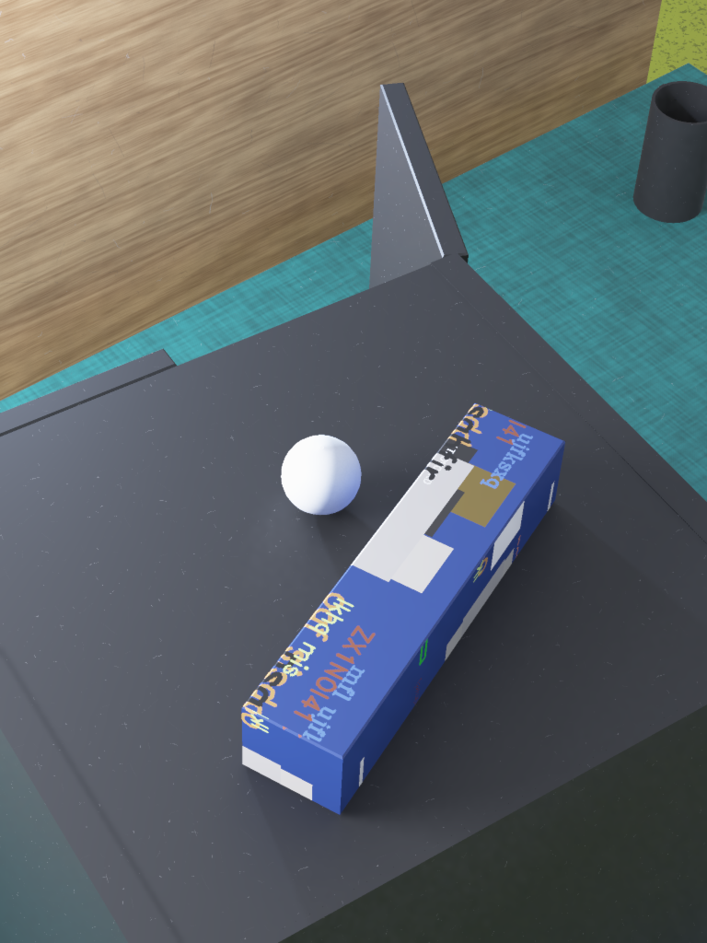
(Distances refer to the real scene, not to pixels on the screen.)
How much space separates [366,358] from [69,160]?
692mm

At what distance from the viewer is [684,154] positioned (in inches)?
65.01

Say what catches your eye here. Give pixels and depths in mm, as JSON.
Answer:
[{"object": "ball", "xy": [321, 475], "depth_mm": 778}, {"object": "box", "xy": [400, 609], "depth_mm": 718}]

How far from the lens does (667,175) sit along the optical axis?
167.2 cm

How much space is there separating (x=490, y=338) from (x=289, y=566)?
0.177 m

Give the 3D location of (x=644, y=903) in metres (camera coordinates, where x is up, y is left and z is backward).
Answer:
(-0.208, -0.140, -0.862)

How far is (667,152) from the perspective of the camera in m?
1.655

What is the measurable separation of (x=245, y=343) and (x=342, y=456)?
119 millimetres

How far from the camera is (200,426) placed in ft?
2.750

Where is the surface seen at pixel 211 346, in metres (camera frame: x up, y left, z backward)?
(0.110, 0.125, -1.574)

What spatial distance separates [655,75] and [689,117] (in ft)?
5.132

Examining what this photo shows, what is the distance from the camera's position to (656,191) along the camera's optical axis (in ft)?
5.546

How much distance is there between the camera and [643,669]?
75.2 cm

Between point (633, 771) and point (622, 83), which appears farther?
point (622, 83)

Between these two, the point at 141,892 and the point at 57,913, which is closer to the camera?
the point at 141,892

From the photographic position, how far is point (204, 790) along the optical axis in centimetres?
70.4

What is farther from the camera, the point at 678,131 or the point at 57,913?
the point at 678,131

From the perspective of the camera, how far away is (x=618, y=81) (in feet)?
6.360
